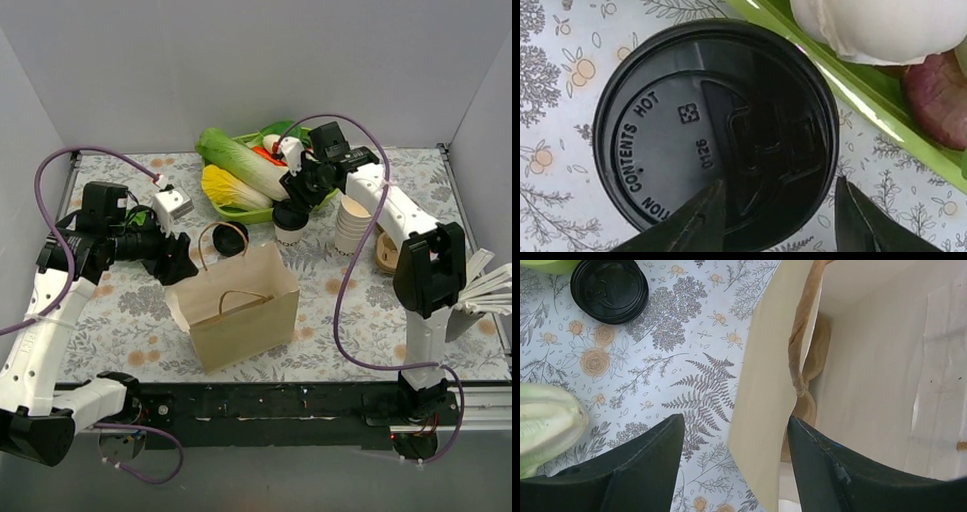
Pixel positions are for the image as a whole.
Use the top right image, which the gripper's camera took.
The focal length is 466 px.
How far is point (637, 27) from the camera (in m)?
0.265
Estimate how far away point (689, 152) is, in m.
0.161
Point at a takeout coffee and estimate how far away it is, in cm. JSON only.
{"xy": [707, 132], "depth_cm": 15.9}
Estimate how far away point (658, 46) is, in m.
0.154
